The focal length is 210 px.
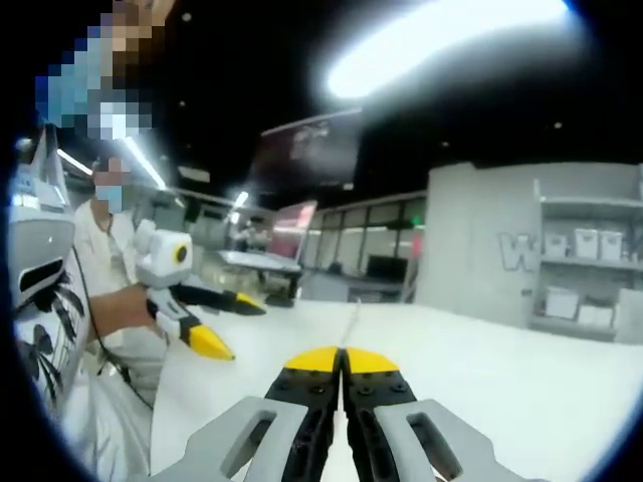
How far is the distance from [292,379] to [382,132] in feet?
10.324

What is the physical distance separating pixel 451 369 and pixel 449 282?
105.73 inches

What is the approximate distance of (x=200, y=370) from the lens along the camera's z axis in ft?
0.670

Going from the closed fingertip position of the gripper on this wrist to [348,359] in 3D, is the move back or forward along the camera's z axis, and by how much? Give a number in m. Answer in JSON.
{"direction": "back", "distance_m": 0.037}

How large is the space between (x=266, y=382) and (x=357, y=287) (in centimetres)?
227.5

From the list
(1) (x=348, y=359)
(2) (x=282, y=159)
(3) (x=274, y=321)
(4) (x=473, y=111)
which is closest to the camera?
(1) (x=348, y=359)

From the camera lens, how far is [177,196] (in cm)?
374.3

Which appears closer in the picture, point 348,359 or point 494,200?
point 348,359

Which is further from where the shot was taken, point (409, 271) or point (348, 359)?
point (409, 271)

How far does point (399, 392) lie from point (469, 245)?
309.6 centimetres

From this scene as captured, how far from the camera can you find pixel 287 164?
0.834m

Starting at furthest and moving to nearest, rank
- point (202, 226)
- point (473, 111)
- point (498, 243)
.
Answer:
point (202, 226) > point (498, 243) > point (473, 111)

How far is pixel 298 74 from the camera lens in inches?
65.79

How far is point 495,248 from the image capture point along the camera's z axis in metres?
2.259

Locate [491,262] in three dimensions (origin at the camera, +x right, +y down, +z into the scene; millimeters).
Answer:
(2078, 162, 2272)

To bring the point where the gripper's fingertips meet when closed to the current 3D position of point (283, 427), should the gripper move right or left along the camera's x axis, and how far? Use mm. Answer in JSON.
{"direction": "left", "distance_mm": 26}

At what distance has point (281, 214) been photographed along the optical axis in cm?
99.7

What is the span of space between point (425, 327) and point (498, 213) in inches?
104.94

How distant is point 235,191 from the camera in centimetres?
456.8

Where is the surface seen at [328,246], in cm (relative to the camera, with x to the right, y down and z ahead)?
(-18.4, -9.7, 533.0)

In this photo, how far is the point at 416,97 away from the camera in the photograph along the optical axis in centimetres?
187.3

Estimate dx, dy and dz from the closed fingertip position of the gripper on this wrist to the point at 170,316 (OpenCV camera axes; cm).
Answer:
(-18.1, 1.3, 3.4)

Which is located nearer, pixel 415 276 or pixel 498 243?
pixel 498 243

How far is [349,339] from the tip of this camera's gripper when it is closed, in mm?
368

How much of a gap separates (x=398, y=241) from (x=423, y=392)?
3937mm

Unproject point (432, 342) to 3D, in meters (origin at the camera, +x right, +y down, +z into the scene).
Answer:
(0.263, 0.251, 0.495)

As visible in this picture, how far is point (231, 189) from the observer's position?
4519 mm
